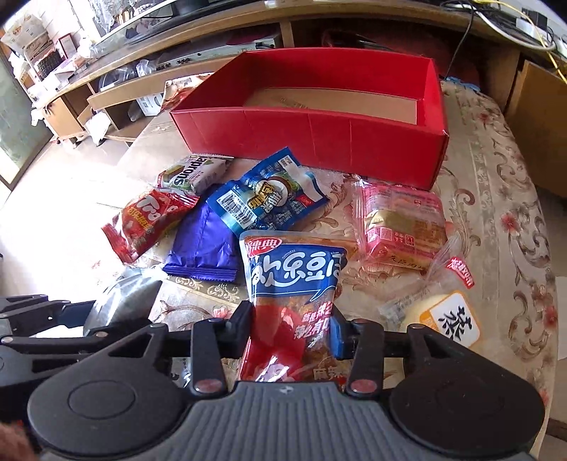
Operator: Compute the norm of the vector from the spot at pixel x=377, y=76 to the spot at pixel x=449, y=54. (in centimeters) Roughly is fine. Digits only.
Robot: 25
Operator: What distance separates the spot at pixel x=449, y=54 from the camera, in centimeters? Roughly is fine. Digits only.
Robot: 34
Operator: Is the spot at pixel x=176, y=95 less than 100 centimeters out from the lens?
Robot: Yep.
